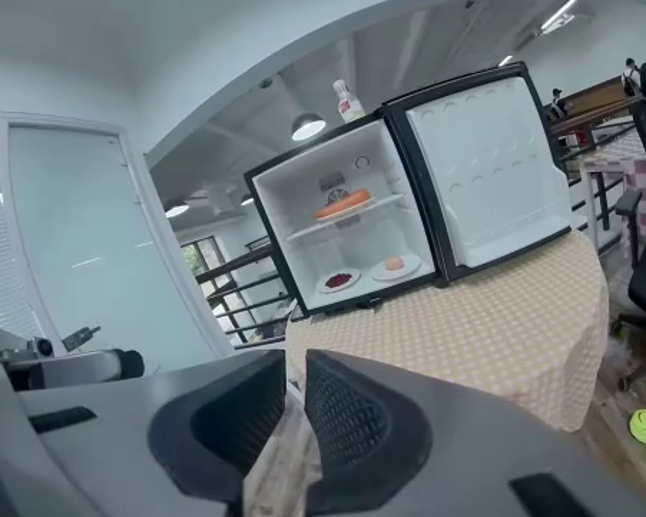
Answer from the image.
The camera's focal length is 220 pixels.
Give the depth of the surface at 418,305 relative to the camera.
~542 mm
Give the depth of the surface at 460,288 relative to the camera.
~522 mm
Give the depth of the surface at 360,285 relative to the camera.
~650 mm
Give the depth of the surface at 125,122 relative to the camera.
~1189 mm
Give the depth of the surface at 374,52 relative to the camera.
~2458 mm
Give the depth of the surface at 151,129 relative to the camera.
~1337 mm
